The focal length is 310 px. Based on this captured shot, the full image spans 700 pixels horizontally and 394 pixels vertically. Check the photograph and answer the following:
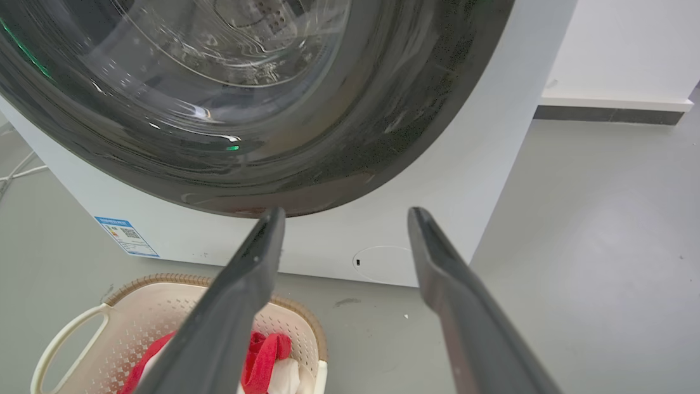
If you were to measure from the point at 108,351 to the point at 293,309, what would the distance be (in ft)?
0.865

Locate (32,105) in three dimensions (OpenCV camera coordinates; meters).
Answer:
(-0.349, -0.101, 0.320)

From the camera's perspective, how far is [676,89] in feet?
2.634

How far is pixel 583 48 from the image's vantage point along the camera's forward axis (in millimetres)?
770

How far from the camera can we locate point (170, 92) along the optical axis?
34.4 centimetres

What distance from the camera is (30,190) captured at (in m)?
0.829

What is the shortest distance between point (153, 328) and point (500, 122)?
0.524 meters

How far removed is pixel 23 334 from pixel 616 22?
1394 millimetres

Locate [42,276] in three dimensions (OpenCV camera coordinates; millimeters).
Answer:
(-646, 168, 615)

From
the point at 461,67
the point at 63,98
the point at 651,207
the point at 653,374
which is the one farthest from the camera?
the point at 651,207

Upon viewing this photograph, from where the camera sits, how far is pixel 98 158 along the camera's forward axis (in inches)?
14.10

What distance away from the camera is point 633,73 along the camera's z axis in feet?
2.601

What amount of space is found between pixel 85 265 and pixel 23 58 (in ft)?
1.635

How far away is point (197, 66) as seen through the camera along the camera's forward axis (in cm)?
34.1

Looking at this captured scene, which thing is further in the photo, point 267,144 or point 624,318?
point 624,318

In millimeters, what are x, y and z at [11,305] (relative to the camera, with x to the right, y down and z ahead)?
(-671, 215, 567)

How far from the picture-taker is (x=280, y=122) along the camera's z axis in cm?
31.7

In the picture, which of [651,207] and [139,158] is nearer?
[139,158]

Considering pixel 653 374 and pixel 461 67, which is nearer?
pixel 461 67

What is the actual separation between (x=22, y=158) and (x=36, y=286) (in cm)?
62.8

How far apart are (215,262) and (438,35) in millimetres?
520

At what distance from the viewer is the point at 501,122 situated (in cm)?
29.6

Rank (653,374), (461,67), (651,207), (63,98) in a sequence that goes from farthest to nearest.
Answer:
1. (651,207)
2. (653,374)
3. (63,98)
4. (461,67)
